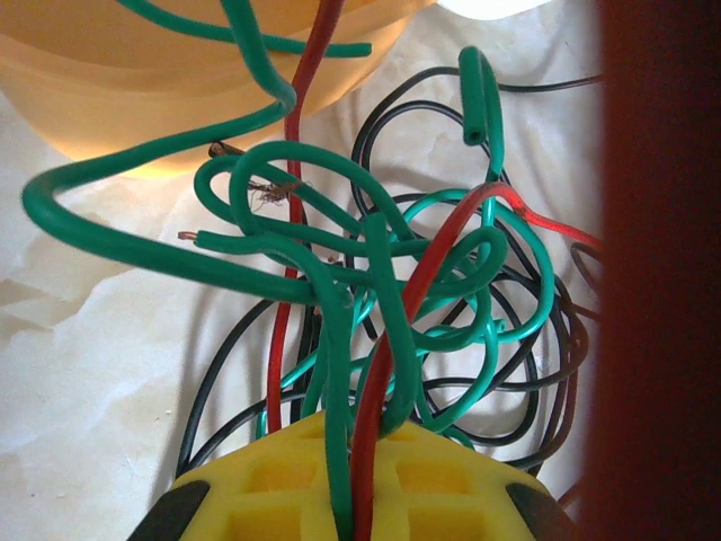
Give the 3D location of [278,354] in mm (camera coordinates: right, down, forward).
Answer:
(-23, 25, 136)

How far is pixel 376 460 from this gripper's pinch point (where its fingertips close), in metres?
0.02

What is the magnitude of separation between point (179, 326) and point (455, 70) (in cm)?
16.7

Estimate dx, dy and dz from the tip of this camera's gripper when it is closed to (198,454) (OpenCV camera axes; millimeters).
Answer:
(-46, 19, 36)

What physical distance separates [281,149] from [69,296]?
98mm

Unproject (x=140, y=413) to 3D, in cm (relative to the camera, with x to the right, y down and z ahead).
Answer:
(-6.3, 4.1, 13.0)

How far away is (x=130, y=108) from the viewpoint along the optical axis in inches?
3.92

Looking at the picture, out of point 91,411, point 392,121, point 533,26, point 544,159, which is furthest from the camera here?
point 533,26

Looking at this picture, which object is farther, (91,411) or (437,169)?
(437,169)

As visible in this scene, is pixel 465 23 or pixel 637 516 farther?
pixel 465 23

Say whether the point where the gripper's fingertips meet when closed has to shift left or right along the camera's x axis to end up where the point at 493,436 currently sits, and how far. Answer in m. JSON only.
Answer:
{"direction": "right", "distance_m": 0.052}

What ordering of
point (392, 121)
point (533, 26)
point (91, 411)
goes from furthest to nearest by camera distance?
point (533, 26), point (392, 121), point (91, 411)

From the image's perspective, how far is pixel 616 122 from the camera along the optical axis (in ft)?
0.80

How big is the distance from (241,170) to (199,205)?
0.09 m

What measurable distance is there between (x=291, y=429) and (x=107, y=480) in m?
0.08

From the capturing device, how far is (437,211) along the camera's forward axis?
0.19 meters

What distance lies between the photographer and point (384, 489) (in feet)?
0.20

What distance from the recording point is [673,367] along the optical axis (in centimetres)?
20.3

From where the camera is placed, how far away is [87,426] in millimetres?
125

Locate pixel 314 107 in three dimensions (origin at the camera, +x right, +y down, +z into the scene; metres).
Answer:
(-0.014, -0.062, 0.166)

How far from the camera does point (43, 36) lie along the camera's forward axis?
0.490 feet

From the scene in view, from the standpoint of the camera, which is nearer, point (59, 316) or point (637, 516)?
point (59, 316)

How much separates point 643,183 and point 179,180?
232 millimetres

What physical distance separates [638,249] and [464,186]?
0.10 meters

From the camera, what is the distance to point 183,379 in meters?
0.14

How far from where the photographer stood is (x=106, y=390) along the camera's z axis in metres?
0.13

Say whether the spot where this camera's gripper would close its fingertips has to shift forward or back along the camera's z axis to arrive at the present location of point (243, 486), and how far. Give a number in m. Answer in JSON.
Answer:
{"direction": "back", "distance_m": 0.030}
